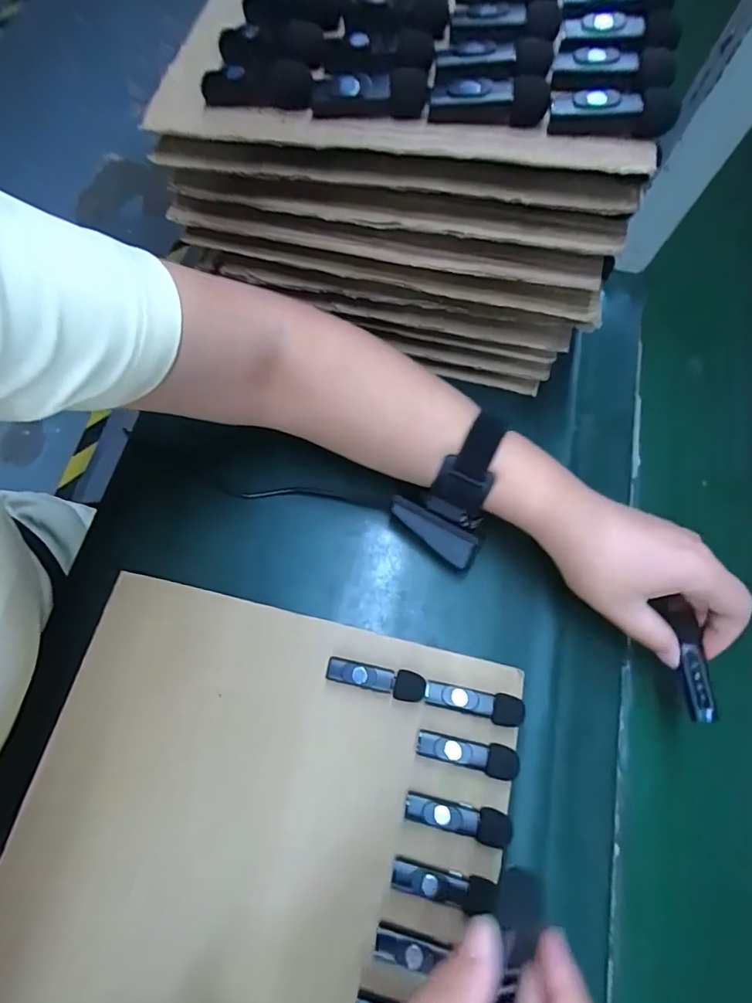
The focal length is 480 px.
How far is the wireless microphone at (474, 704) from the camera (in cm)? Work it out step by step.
Opposite edges: (424, 696), (524, 714)
Actual span parallel to the image plane ≈ 6.8 cm
Span in the image = √((524 − 424)² + (714 − 696)²) = 102 px
Distance from the camera = focal length × actual span / span in the image = 480 × 6.8 / 102 = 32.0 cm
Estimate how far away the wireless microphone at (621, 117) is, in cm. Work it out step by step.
Opposite edges: (549, 108), (678, 115)
Actual span parallel to the image plane ≈ 6.8 cm
Span in the image = √((678 − 549)² + (115 − 108)²) = 129 px
Distance from the camera = focal length × actual span / span in the image = 480 × 6.8 / 129 = 25.3 cm
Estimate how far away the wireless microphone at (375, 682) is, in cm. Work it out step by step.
Opposite edges: (326, 670), (425, 690)
Actual span parallel to the image plane ≈ 6.8 cm
Span in the image = √((425 − 326)² + (690 − 670)²) = 101 px
Distance from the camera = focal length × actual span / span in the image = 480 × 6.8 / 101 = 32.3 cm
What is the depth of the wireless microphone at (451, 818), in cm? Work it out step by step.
Opposite edges: (405, 800), (512, 835)
Actual span parallel to the image plane ≈ 7.0 cm
Span in the image = √((512 − 405)² + (835 − 800)²) = 113 px
Distance from the camera = focal length × actual span / span in the image = 480 × 7.0 / 113 = 29.7 cm
